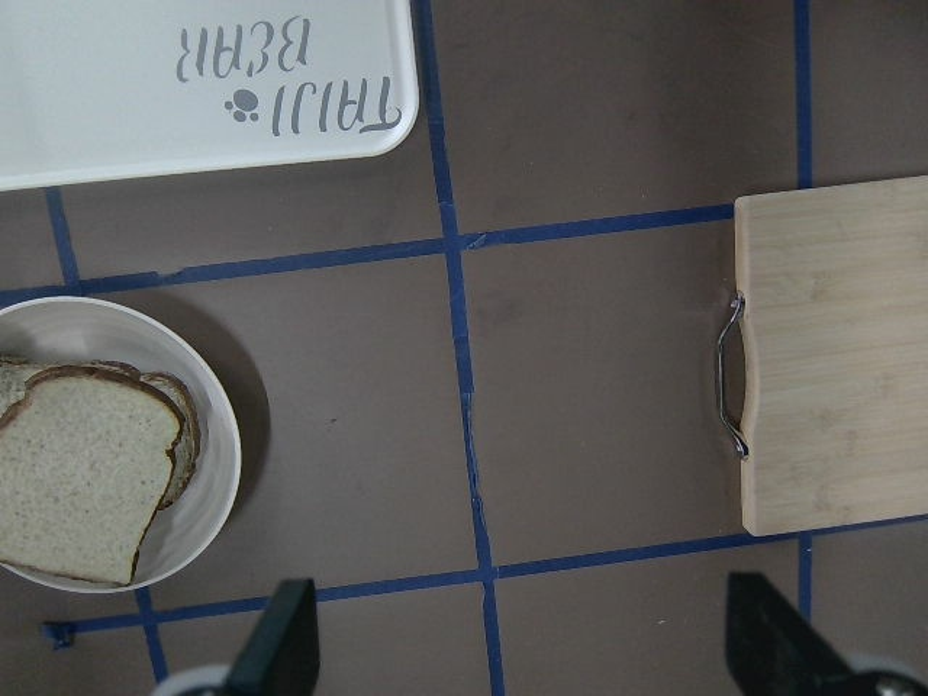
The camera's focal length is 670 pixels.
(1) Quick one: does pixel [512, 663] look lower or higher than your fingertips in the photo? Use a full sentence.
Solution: Pixel [512, 663] is lower in the photo.
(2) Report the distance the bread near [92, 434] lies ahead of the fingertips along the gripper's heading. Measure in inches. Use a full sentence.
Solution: In the gripper's forward direction, the gap from the tips to the bread near [92, 434] measures 9.8 in.
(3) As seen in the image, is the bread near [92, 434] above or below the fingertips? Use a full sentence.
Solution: The bread near [92, 434] appears above the fingertips in the image.
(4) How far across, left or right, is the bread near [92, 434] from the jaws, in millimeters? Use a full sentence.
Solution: The lateral move that lines the hand up with the bread near [92, 434] is 241 mm to the left.
